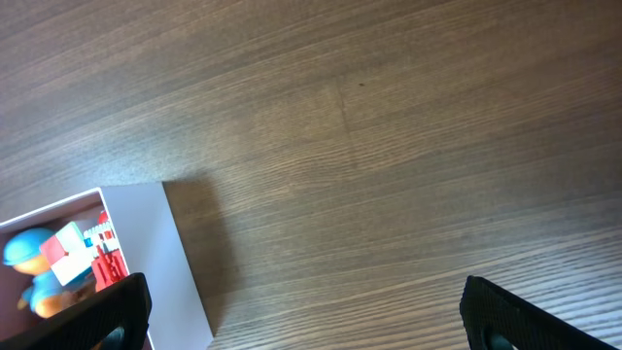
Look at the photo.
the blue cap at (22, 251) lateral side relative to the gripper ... Left.
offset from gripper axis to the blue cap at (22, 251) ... 303 mm left, then 140 mm down.
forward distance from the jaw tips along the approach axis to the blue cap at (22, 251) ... 192 mm.
